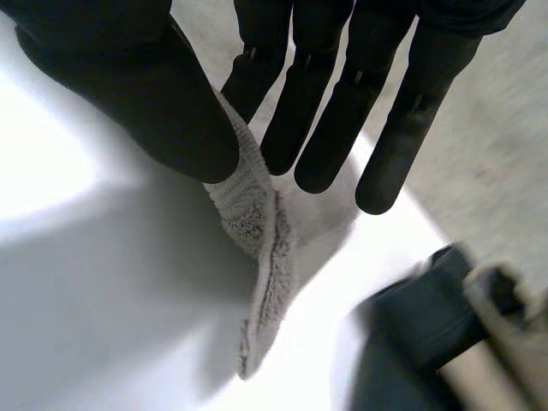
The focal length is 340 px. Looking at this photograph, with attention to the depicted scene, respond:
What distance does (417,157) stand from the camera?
1.842 feet

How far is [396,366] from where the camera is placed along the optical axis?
205 millimetres

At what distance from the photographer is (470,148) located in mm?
522

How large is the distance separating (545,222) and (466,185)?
0.12 metres

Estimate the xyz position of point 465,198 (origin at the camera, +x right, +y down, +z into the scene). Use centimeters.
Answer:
(31.6, -0.7, 54.5)

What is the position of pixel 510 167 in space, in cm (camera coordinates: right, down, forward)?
(36.1, -5.3, 50.4)

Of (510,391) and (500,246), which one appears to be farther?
(500,246)

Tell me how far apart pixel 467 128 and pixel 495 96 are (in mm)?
55

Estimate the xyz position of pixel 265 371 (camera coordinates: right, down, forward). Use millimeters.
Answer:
(-3, 87, 174)

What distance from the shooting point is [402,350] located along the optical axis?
207 mm

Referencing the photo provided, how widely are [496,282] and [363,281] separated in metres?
0.11

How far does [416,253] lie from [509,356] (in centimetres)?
23.9

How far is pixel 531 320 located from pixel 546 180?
34.6cm

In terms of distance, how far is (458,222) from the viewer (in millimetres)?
560

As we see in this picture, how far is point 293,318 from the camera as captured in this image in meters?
0.21

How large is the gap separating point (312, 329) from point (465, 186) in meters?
0.45

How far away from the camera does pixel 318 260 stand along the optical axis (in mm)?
263

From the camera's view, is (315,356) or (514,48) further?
(514,48)

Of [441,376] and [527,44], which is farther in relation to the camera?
[527,44]

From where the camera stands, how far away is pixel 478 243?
21.78 inches

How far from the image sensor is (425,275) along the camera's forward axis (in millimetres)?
227
